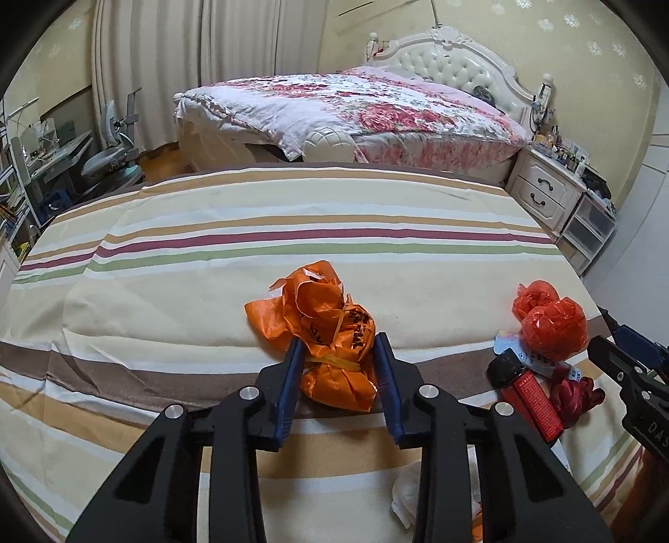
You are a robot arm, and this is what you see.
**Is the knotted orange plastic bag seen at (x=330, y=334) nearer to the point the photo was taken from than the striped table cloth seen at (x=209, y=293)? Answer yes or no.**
yes

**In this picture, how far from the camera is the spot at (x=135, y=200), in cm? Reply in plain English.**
The estimated depth of the spot at (x=135, y=200) from the camera is 23.7 cm.

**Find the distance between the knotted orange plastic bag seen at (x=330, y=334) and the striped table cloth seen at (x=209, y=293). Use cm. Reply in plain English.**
Taking depth into account, the knotted orange plastic bag seen at (x=330, y=334) and the striped table cloth seen at (x=209, y=293) are 9.8 cm apart.

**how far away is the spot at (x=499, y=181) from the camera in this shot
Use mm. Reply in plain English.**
The spot at (x=499, y=181) lies at roughly 1381 mm from the camera.

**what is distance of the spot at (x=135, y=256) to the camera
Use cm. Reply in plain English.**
The range from the camera to the spot at (x=135, y=256) is 17.7 cm.

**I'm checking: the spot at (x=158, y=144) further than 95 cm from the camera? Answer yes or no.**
yes

